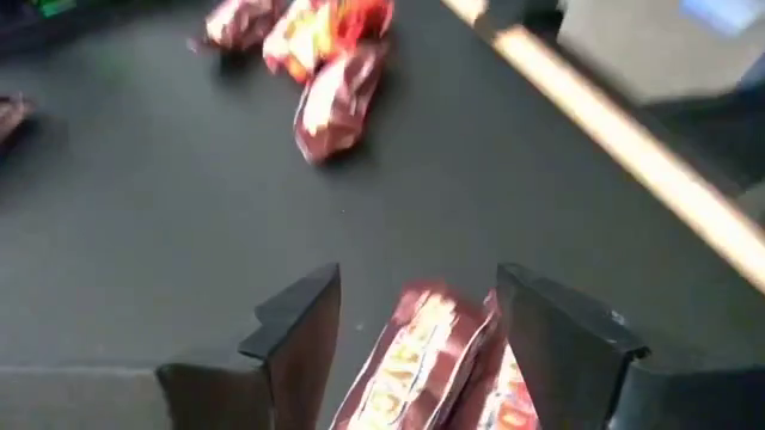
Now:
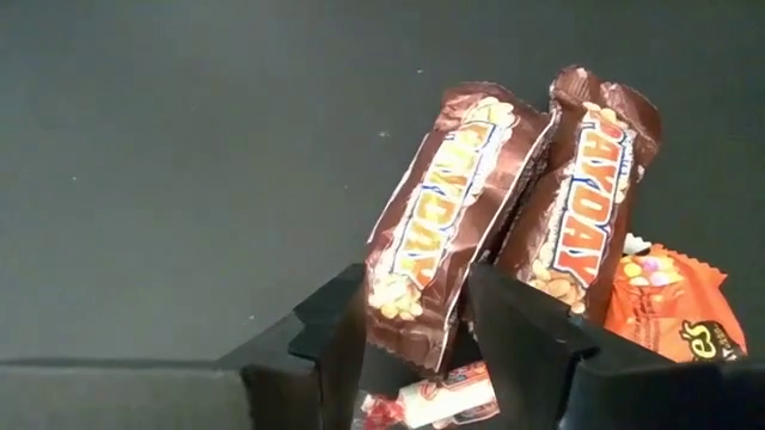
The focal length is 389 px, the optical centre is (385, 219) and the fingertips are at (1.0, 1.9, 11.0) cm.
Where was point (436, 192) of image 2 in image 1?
[385, 388]
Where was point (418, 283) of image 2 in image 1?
out of view
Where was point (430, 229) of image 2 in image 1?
[379, 423]
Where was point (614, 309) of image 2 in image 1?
out of view
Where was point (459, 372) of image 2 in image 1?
out of view
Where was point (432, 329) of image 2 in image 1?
out of view
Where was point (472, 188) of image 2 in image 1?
[416, 383]
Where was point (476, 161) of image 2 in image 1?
[420, 358]
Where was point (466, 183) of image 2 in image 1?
[411, 378]
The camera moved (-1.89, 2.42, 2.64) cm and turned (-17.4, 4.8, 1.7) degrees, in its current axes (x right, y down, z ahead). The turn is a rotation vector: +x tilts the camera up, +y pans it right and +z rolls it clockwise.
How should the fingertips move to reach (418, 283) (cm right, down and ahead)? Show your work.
In image 1: out of view, so can't triangulate
Estimated depth ≈ 10.7 cm
Right of the camera = (x − centre x) × depth / focal length = (418 − 385) × 10.7 / 389 = 0.9 cm
Down from the camera = (y − centre y) × depth / focal length = (283 − 219) × 10.7 / 389 = 1.8 cm
From the fingertips = (right, down, depth) − fingertips = (0.9, 1.8, 10.7) − (1.0, 1.9, 11.0) = (-0.1, -0.1, -0.3) cm
Would closing now pinch that exact spot? yes
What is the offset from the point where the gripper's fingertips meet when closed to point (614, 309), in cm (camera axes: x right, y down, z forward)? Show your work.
In image 1: out of view, so can't triangulate
Estimated depth ≈ 11.1 cm
Right of the camera = (x − centre x) × depth / focal length = (614 − 385) × 11.1 / 389 = 6.5 cm
Down from the camera = (y − centre y) × depth / focal length = (309 − 219) × 11.1 / 389 = 2.6 cm
From the fingertips = (right, down, depth) − fingertips = (6.5, 2.6, 11.1) − (1.0, 1.9, 11.0) = (5.5, 0.7, 0.1) cm
Would closing now pinch that exact spot? no
